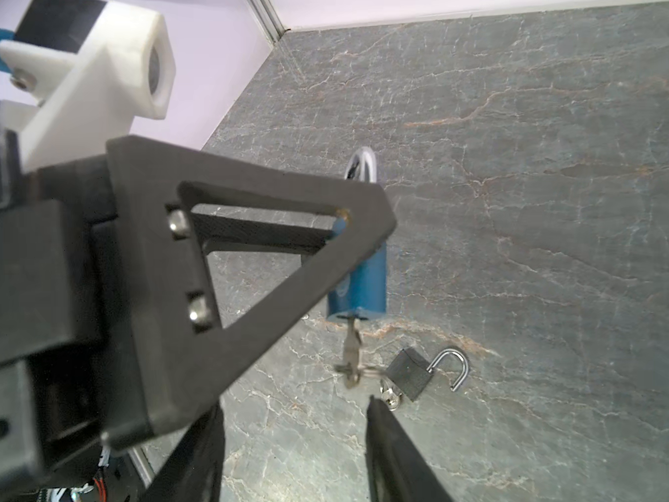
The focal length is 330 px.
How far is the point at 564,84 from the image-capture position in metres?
0.392

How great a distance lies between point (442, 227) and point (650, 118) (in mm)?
204

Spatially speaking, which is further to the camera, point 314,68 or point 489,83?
point 314,68

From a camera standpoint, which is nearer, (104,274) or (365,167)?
(104,274)

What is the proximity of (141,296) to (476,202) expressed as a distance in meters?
0.364

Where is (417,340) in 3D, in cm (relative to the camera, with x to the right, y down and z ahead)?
(7.7, 7.9, 33.8)

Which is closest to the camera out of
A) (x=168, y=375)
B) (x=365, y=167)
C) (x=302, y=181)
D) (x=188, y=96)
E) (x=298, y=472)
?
(x=168, y=375)

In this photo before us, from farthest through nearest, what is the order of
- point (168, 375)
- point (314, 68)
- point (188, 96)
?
point (188, 96) → point (314, 68) → point (168, 375)

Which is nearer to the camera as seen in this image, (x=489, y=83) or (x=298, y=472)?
(x=298, y=472)

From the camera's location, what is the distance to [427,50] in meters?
0.503

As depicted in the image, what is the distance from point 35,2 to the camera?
0.102 m

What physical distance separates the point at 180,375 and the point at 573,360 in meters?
0.312

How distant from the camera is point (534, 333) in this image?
30.6 cm

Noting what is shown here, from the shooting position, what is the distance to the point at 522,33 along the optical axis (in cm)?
44.7

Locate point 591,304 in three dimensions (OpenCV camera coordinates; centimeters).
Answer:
(20.4, 3.9, 29.9)

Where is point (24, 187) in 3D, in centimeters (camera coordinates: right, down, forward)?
(-6.4, -1.2, 6.0)

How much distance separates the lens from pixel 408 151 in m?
0.437

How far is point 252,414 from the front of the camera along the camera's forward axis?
1.208 ft

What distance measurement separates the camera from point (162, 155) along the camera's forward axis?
0.080m

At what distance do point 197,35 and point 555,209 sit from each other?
675 millimetres

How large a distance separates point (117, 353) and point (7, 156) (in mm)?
43

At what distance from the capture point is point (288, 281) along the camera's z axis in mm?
88

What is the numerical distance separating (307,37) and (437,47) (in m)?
0.297
